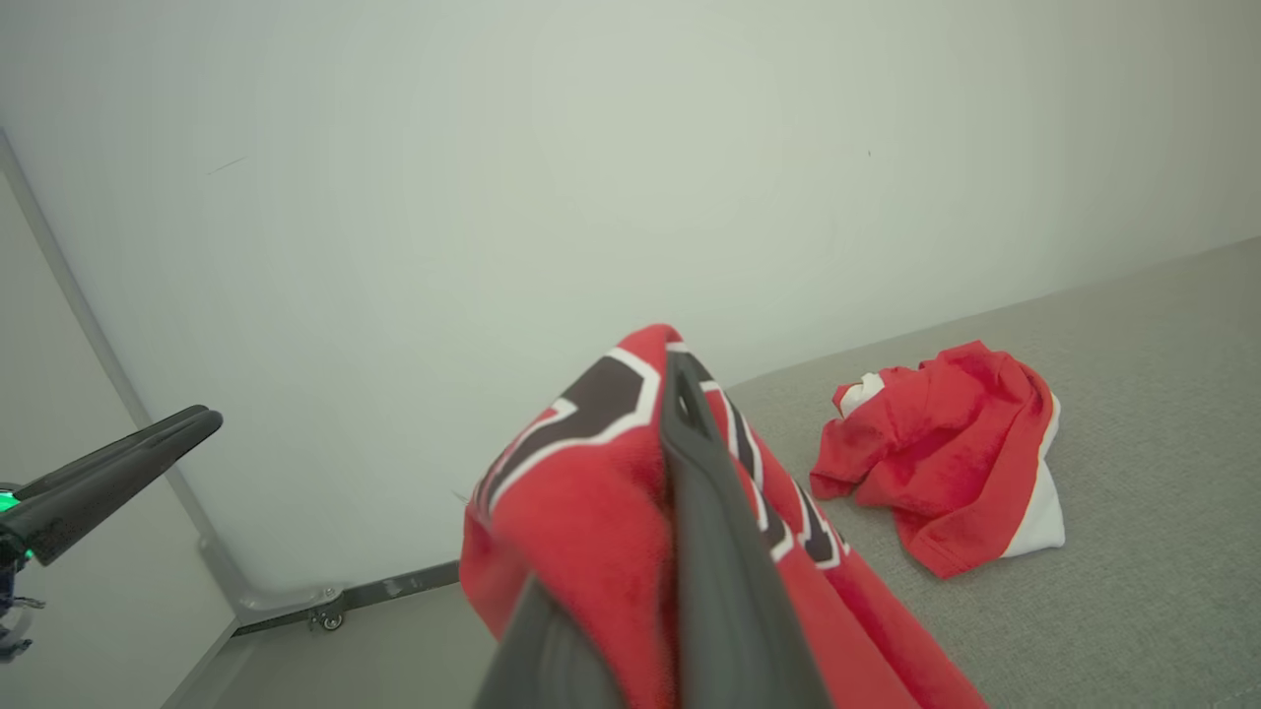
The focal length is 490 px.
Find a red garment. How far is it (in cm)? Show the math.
Location: (939, 436)
Opposite edges: (914, 370), (969, 569)
Size in the image = √((969 − 914)² + (569 − 370)²) = 206 px
True size ≈ 14.3 cm
Distance = focal length × true size / size in the image = 490 × 14.3 / 206 = 34.0 cm
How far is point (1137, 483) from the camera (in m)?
0.326
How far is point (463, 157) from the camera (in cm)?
78.0
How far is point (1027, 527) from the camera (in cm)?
29.5
